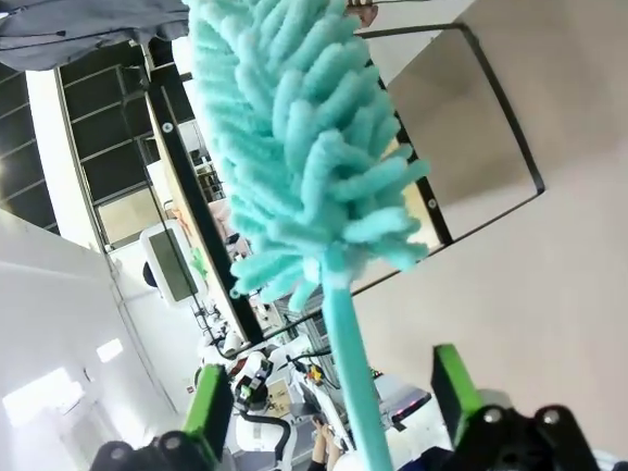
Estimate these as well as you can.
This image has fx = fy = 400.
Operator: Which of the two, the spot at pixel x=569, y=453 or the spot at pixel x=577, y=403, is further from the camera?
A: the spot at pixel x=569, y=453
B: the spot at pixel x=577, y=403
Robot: B
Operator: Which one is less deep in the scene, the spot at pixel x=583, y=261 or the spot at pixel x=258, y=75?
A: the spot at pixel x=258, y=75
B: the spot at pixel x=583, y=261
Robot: A
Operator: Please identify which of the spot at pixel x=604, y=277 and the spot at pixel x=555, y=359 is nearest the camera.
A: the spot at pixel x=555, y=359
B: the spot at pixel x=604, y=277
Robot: B
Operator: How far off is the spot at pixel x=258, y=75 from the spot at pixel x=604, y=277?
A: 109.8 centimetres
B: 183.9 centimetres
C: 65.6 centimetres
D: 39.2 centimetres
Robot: D
